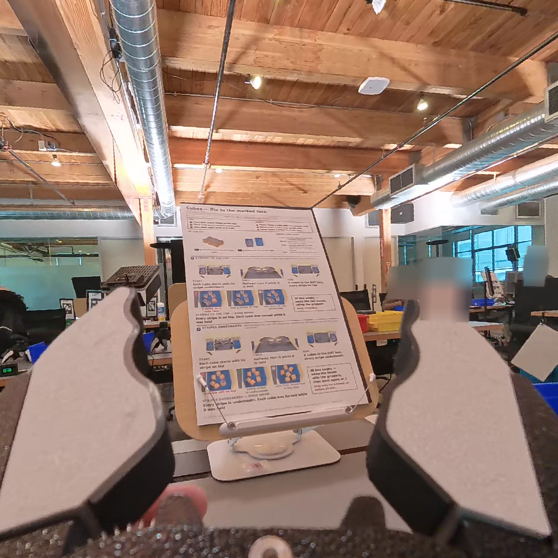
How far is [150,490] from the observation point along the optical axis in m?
0.07

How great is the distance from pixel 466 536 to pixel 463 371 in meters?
0.04

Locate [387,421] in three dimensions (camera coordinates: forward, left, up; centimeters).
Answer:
(7.1, -2.2, -2.9)

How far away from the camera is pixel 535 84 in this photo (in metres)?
4.20

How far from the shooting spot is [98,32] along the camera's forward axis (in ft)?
8.70

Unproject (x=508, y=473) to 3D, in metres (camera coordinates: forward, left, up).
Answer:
(0.061, -0.040, -0.035)

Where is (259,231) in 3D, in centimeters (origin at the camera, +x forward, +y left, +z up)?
(74.0, 4.0, 8.9)

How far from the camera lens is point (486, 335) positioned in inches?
182.31

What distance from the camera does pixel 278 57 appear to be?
11.412ft

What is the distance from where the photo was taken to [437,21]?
11.606 feet

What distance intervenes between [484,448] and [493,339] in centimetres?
552.6

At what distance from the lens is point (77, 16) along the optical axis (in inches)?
99.05

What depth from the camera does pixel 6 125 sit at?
499.8 cm

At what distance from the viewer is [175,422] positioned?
169.2 cm
